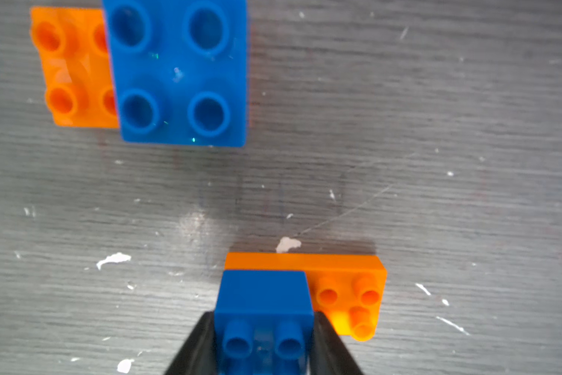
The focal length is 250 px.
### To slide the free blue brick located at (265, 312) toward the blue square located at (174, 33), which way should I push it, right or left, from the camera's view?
Left

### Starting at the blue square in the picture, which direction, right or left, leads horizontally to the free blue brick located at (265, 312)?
Right

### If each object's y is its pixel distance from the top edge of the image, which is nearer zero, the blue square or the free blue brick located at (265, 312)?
The blue square

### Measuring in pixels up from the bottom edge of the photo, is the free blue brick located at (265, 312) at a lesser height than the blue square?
Yes

